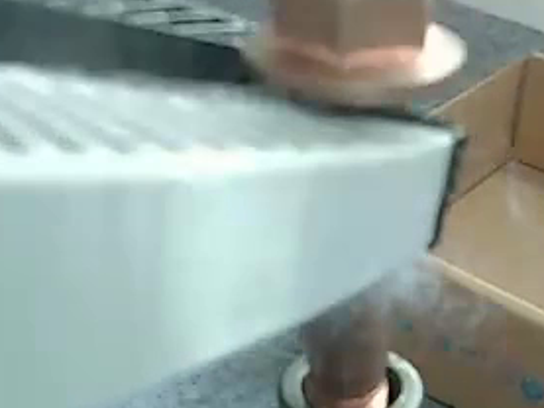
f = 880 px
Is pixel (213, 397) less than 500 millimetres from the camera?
yes

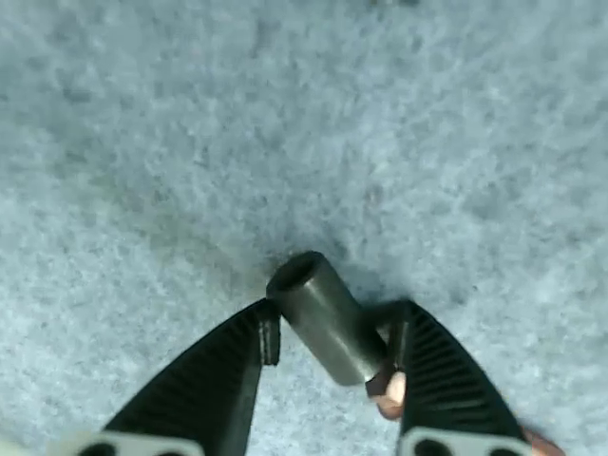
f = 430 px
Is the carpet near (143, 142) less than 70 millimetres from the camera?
no

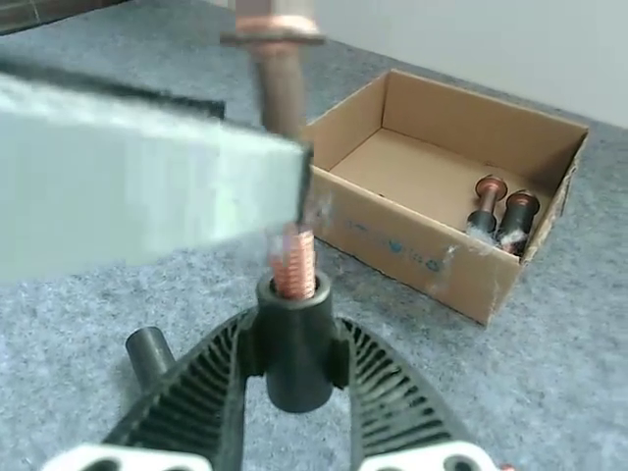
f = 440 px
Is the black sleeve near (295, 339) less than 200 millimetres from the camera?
yes

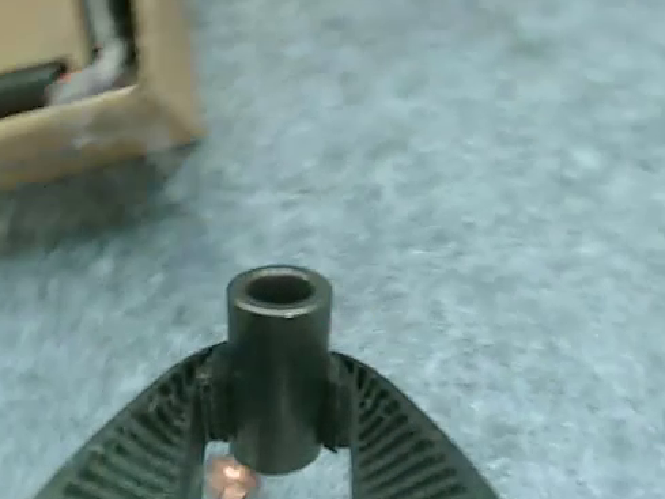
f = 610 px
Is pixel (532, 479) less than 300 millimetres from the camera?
yes

